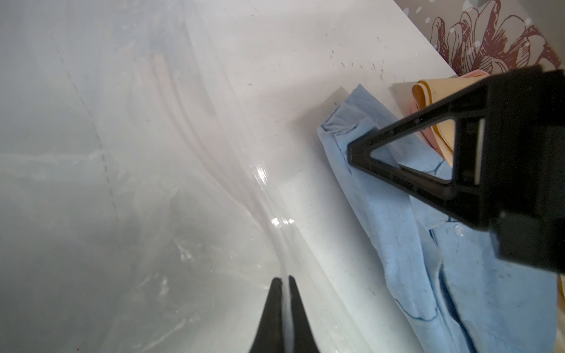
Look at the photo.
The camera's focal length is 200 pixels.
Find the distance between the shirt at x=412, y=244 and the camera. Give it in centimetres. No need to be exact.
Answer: 15 cm
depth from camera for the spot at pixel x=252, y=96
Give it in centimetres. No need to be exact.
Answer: 22 cm
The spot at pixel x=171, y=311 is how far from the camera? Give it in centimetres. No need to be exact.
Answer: 13 cm
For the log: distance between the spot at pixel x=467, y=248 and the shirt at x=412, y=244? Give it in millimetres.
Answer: 59 mm
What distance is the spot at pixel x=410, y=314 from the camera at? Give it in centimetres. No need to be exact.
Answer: 15 cm
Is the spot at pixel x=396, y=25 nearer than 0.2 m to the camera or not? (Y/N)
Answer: N
